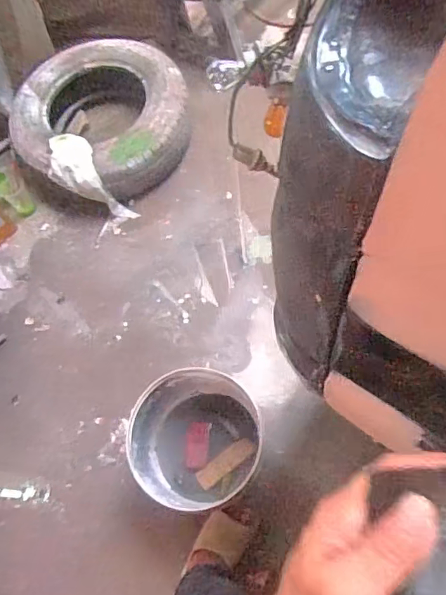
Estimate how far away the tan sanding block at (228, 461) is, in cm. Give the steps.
Endpoints: (199, 485), (251, 442)
Real span ≈ 16.8 cm
Apparent span = √((251 − 199)² + (485 − 442)²) = 67 px
Focal length ≈ 490 px
Distance = focal length × real span / apparent span = 490 × 16.8 / 67 = 122.9 cm
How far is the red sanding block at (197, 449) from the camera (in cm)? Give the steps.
Endpoints: (199, 421), (195, 472)
Real span ≈ 12.5 cm
Apparent span = √((199 − 195)² + (472 − 421)²) = 51 px
Distance = focal length × real span / apparent span = 490 × 12.5 / 51 = 120.1 cm
